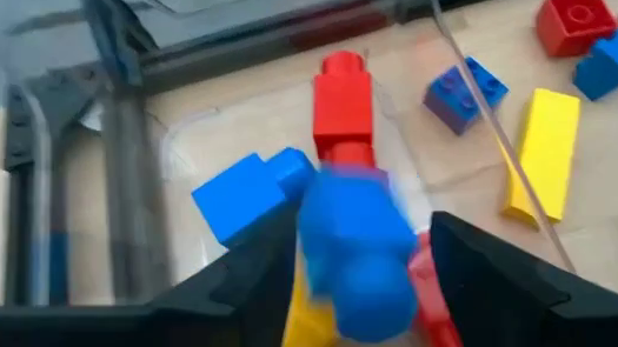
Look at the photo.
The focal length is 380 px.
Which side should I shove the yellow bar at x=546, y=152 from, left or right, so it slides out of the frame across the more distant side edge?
right
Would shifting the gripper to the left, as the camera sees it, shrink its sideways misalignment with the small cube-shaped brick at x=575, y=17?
no
